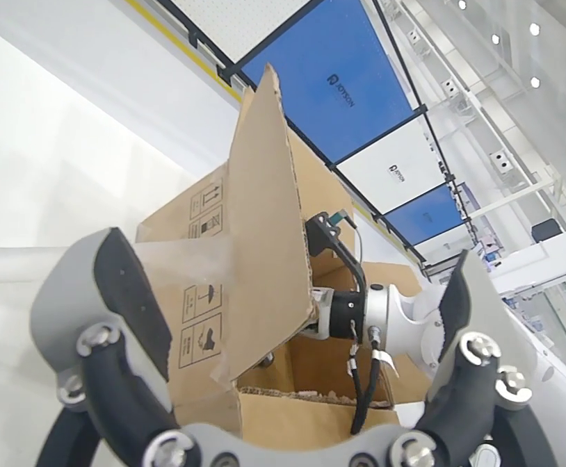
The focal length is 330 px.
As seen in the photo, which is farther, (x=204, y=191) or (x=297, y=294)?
(x=204, y=191)

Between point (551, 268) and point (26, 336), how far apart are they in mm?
7412

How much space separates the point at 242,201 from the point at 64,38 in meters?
1.558

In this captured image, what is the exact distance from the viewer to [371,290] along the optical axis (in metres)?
0.364

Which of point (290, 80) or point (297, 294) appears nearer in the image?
point (297, 294)

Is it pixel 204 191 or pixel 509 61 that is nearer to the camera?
pixel 204 191

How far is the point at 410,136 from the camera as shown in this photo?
3.175 meters

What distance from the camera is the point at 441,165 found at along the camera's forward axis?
358.6 cm

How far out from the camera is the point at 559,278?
571.4 cm

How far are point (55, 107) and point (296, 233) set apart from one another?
393 millimetres

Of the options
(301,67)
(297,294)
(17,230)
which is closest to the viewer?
(297,294)

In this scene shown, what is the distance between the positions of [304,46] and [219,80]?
0.643 meters

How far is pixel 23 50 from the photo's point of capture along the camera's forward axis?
114.4cm

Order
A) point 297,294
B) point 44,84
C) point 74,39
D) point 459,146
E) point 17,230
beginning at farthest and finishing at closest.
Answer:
point 459,146 > point 74,39 > point 44,84 > point 17,230 > point 297,294

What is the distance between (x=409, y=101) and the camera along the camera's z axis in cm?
283.5

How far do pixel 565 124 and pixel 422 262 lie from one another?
499.6 cm

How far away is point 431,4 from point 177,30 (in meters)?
8.444

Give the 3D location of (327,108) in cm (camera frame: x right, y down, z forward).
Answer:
(38.1, -106.2, 279.4)

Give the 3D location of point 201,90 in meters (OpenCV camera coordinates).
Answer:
(-0.501, -0.887, 2.062)

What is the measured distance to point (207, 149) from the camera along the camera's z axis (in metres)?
1.853

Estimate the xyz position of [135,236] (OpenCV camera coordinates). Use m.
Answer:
(-0.185, 0.004, 0.421)

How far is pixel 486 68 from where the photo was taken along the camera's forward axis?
7644mm

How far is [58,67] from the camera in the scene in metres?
1.239
